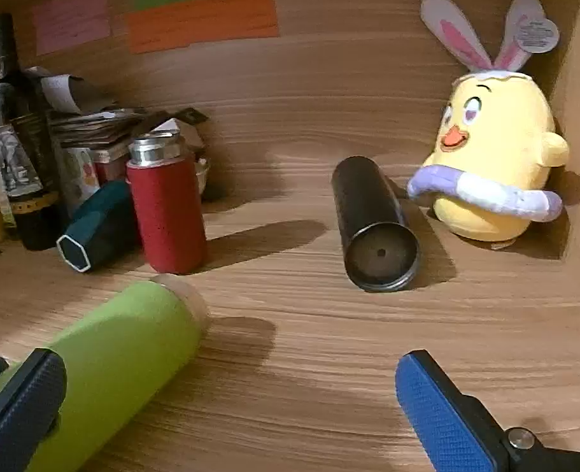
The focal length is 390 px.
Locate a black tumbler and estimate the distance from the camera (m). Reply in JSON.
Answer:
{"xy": [373, 225], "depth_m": 0.302}

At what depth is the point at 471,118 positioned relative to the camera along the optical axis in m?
0.34

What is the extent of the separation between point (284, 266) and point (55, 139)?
320 mm

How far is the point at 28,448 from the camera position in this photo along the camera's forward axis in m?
0.07

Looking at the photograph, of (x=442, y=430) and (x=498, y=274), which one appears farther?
(x=498, y=274)

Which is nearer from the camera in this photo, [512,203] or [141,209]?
[512,203]

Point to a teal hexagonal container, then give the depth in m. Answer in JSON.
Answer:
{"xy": [96, 236], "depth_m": 0.347}

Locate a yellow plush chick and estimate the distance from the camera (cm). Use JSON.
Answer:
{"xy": [490, 165], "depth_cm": 32.0}

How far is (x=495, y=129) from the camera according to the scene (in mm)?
319

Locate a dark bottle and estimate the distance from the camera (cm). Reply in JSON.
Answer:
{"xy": [13, 140], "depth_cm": 35.0}

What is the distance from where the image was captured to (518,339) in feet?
0.83

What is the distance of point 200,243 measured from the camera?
0.36 meters

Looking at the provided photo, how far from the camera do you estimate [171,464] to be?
0.18 metres

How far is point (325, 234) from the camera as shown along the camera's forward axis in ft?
1.38

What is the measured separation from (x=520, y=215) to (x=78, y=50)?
0.61 meters

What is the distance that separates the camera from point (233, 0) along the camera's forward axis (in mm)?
433

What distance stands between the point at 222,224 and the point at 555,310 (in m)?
0.37

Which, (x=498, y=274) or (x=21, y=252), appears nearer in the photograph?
(x=498, y=274)

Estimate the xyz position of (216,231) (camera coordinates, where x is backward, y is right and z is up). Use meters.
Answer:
(-0.441, -0.084, 0.005)

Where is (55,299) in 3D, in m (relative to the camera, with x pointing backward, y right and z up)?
(-0.320, -0.220, -0.061)

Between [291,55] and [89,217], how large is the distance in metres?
0.31

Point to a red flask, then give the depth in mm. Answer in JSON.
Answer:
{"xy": [167, 211], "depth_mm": 328}
